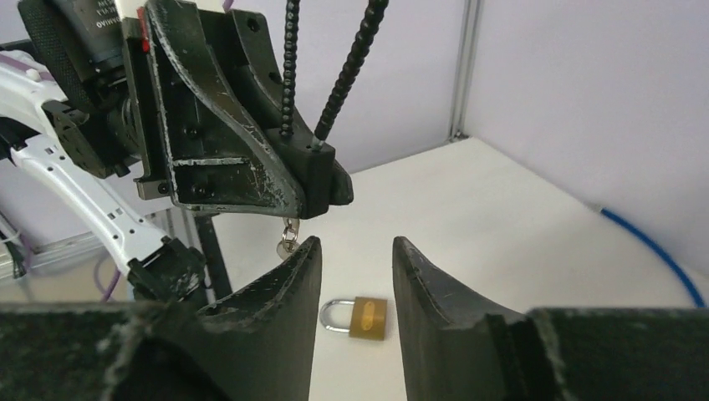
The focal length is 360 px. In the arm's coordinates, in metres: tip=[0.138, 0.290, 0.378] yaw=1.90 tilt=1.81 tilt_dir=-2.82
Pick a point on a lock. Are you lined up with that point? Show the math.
Lock: pixel (368, 322)
Where the gripper would land if it went straight down: below the image
Offset right in the image ≈ -0.001 m
Offset up in the image ≈ 0.205 m
Image right, in the arm's axes = (cos(yaw), sin(yaw)) = (cos(1.90), sin(1.90)) = (-0.323, 0.946)
Image up, in the arm's axes = (-sin(yaw), cos(yaw)) = (-0.946, -0.323)
Move = offset right × image right + offset up × image up = -0.001 × (-0.323, 0.946) + 0.205 × (-0.946, -0.323) = (-0.194, -0.067) m
Goal = tip + move = (0.138, 0.290) + (-0.194, -0.067) = (-0.056, 0.223) m
Length of the move = √((-0.194)² + (-0.067)²) = 0.205 m
Lined up (within 0.02 m)? 0.205 ≥ 0.02, so no
